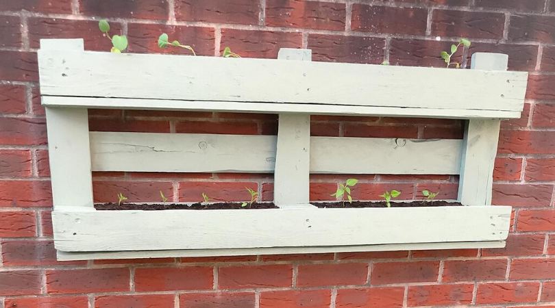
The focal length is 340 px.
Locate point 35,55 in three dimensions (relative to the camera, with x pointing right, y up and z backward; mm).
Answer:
(-594, 243, -830)

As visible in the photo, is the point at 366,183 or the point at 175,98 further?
the point at 366,183

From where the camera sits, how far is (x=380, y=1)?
92cm

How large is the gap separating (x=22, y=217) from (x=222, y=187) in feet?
1.72

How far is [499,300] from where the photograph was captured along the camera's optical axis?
1115 mm

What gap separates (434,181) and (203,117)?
2.31 ft

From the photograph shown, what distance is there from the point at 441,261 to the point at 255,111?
764mm

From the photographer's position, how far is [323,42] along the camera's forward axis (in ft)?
3.00

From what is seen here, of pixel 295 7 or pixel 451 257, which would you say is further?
pixel 451 257

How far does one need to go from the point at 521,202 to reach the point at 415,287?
418 millimetres

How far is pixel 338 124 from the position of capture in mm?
962

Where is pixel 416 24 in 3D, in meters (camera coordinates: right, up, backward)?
(0.39, 0.36, -0.94)

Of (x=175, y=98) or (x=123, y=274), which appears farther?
(x=123, y=274)

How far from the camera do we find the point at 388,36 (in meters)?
0.93

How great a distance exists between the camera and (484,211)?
3.08 ft

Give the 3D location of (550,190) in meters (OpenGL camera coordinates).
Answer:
(0.85, -0.11, -1.05)

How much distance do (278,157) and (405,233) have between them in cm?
40

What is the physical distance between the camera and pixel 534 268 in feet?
3.63

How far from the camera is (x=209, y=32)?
88cm

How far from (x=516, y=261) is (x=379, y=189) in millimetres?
540

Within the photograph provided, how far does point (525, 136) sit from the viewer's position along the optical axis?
101 centimetres
